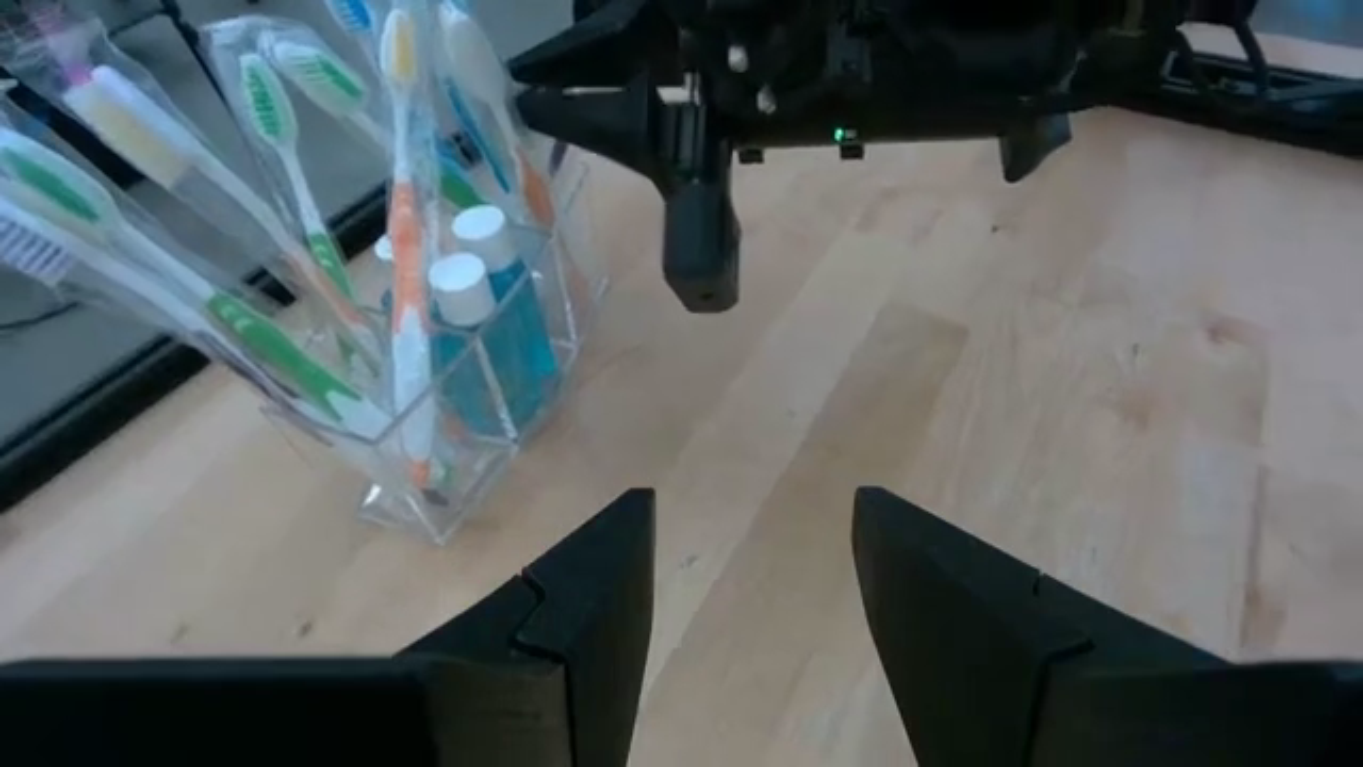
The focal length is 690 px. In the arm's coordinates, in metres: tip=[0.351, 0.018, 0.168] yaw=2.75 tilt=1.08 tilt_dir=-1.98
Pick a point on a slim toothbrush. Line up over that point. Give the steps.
Slim toothbrush: pixel (54, 182)
Where the gripper would land: below the image
Error right in the image: about -0.184 m
Error up in the image: about 0.110 m
Image right, in the arm's axes = (cos(yaw), sin(yaw)) = (cos(2.75), sin(2.75)) = (-0.924, 0.382)
Image up, in the arm's axes = (-sin(yaw), cos(yaw)) = (-0.382, -0.924)
Move = error right * image right + error up * image up = -0.184 * (-0.924, 0.382) + 0.110 * (-0.382, -0.924) = (0.128, -0.172) m
Target = tip + move = (0.351, 0.018) + (0.128, -0.172) = (0.479, -0.154) m
Length of the move = sqrt(0.128^2 + (-0.172)^2) = 0.214 m
Lined up before the move (within 0.02 m)? 0.214 >= 0.02, so no
